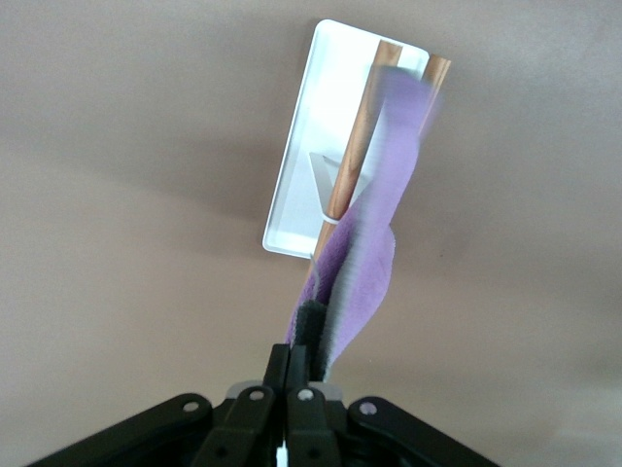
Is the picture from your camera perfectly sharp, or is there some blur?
Some blur, mainly on the cloth
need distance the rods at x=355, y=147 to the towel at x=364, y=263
108 mm
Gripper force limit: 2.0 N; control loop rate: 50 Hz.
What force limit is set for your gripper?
2.0 N
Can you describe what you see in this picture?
A black gripper reaches toward a purple and grey cloth hanging over wooden bars beside a white, rounded rectangular base on a beige surface.
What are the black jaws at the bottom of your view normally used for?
Gripping and holding objects
